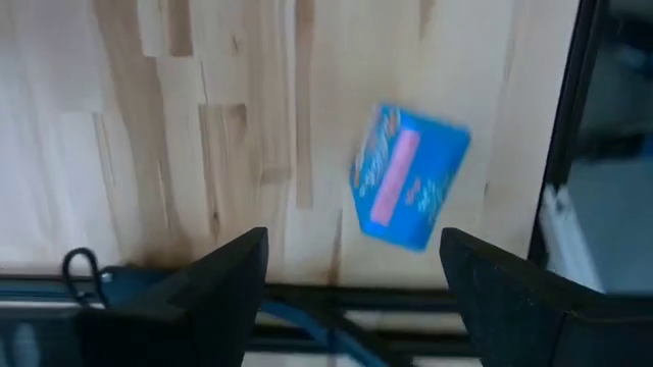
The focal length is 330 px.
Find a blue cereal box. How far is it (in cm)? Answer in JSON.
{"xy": [408, 176], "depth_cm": 17.9}
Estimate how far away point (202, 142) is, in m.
0.30
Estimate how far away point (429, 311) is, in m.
0.34
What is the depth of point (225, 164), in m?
0.31
